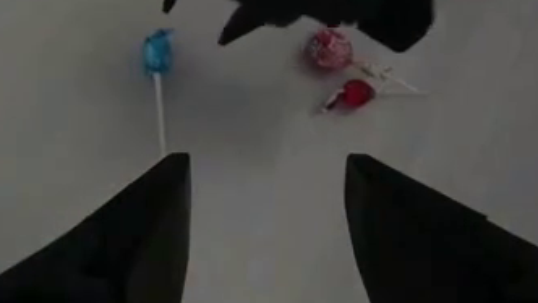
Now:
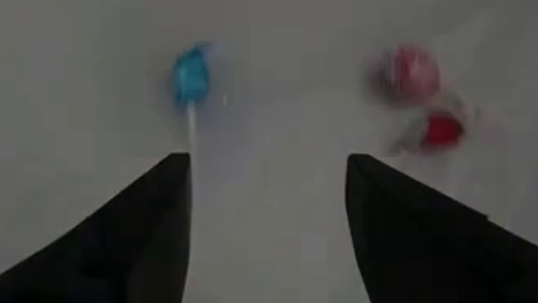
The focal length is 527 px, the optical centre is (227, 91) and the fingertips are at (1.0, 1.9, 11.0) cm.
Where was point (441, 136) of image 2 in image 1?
[356, 101]
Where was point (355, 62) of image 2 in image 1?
[286, 42]
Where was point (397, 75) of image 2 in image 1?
[318, 51]
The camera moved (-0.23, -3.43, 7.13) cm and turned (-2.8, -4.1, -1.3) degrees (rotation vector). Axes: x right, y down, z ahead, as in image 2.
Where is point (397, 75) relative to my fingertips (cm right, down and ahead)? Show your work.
Match in image 1: (318, 51)
Lens distortion: small
Without the rotation = (318, 51) rotated by (2.8, 4.1, 1.3) degrees = (359, 27)
Disparity in y = 27 − 75 = -48 px
Pixels from centre = 27 − 91 = -64 px
Depth = (focal length × move down − pixels from centre × move ahead) ÷ disparity = (527 × (-3.43) − (-64) × 7.13) ÷ (-48) = (-1807.61 − (-456.32)) ÷ (-48) = -1351.29 ÷ (-48) = 28.2 cm
Right of the camera = (x − centre x) × depth ÷ focal length = (397 − 227) × 28.2 ÷ 527 = 9.1 cm
Down from the camera = (y − centre y) × depth ÷ focal length = (75 − 91) × 28.2 ÷ 527 = -0.9 cm
Offset = (right, down, depth) − fingertips = (9.1, -0.9, 28.2) − (1.0, 1.9, 11.0) = (8.1, -2.8, 17.2) cm
If I closed now, would that point be between the fingertips? no
